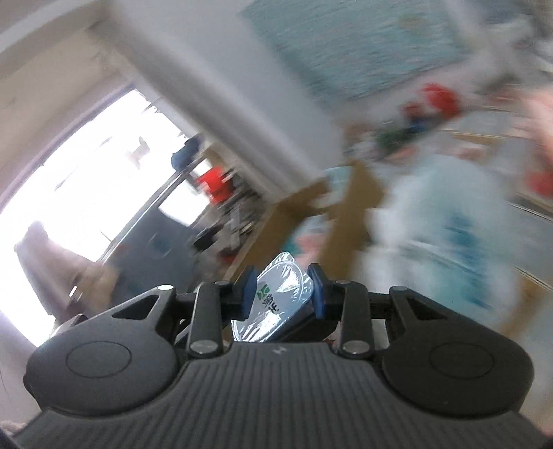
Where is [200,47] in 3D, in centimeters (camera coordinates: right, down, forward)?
(-53.1, -109.8, 143.9)

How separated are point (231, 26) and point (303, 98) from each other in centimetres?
84.4

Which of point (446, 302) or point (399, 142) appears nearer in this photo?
point (446, 302)

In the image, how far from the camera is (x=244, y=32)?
166.8 centimetres

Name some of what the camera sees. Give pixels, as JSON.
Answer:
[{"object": "foil lid", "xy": [277, 293]}]

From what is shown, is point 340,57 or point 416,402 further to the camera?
point 340,57

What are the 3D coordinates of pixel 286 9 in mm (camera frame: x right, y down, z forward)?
(49, -1423, 1436)

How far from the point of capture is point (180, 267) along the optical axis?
228.0cm

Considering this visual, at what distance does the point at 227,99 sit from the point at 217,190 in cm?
86.1

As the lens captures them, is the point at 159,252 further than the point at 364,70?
Yes

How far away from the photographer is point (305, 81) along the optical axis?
1.816 m

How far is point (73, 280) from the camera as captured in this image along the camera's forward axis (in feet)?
4.570

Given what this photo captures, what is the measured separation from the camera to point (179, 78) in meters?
1.572

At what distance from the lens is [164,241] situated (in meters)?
2.263

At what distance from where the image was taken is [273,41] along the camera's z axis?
5.487ft

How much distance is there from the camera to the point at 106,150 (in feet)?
7.584

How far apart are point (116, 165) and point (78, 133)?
66.6 centimetres

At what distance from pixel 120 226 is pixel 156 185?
0.582 meters
